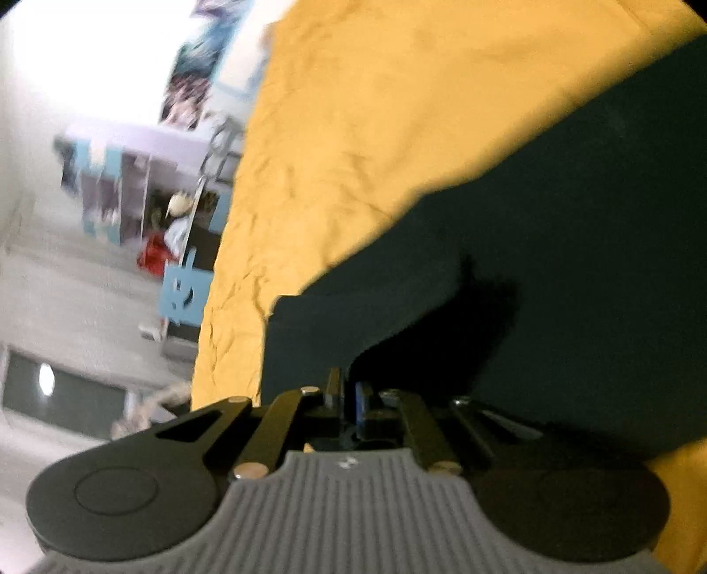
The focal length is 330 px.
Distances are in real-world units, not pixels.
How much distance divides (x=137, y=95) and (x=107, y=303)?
5.598 feet

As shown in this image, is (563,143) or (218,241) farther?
(218,241)

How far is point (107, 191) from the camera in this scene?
1.955 meters

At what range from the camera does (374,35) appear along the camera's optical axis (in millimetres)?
512

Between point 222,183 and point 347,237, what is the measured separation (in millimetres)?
1764

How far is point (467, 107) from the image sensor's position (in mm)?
240

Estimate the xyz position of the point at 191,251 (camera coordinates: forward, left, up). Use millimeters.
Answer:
(2241, 1162, 339)

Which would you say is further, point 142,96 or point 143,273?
point 143,273

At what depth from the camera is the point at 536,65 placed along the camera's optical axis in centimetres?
17.4

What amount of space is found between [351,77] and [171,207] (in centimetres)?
180.1

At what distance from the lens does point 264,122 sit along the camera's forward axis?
42.05 inches

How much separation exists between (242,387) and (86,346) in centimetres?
239.4

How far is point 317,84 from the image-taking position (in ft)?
2.575

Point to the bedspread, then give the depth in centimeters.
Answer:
(375, 110), 41.3 centimeters

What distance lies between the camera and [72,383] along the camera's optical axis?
195.5cm

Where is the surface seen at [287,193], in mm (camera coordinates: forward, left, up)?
(683, 133, 225)

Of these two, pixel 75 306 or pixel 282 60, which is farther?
pixel 75 306

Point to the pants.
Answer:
(575, 228)

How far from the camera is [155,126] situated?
1.804 m
